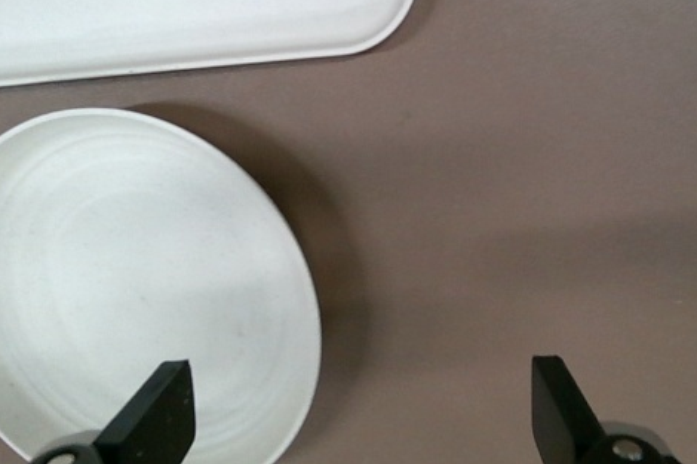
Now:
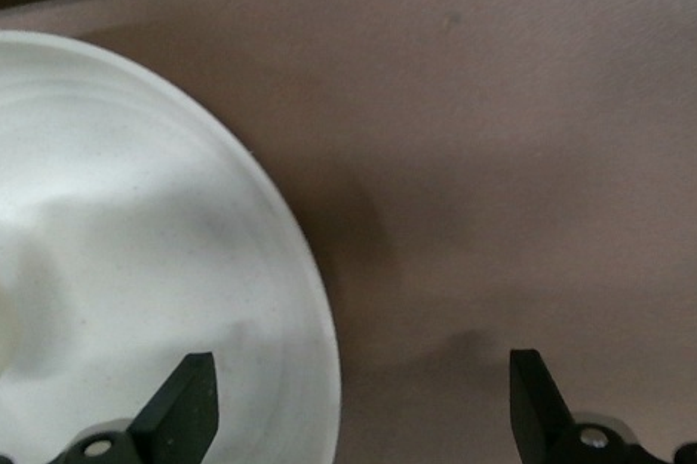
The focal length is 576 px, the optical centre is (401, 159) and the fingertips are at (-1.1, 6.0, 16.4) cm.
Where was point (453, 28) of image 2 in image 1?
[408, 120]
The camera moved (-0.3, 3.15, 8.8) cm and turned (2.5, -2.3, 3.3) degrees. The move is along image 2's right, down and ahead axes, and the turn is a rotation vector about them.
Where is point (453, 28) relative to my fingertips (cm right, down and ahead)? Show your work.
In image 1: (408, 120)
Lens distortion: small
With the camera's turn undone = (408, 120) rotated by (-2.5, 2.3, -3.3) degrees = (430, 144)
Parallax in y = 144 - 28 = 116 px
Pixels from centre = 144 - 159 = -15 px
Depth = (focal length * move down - pixels from centre * move ahead) / parallax = (576 * 3.15 - (-15) * 8.8) / 116 = (1814.4 - (-132)) / 116 = 1946.4 / 116 = 16.8 cm
Right of the camera = (x - centre x) * depth / focal length = (453 - 401) * 16.8 / 576 = 1.5 cm
Down from the camera = (y - centre y) * depth / focal length = (28 - 159) * 16.8 / 576 = -3.8 cm
From the fingertips = (right, down, depth) - fingertips = (1.5, -3.8, 16.8) - (-1.1, 6.0, 16.4) = (2.6, -9.8, 0.4) cm
Between the fingers? no
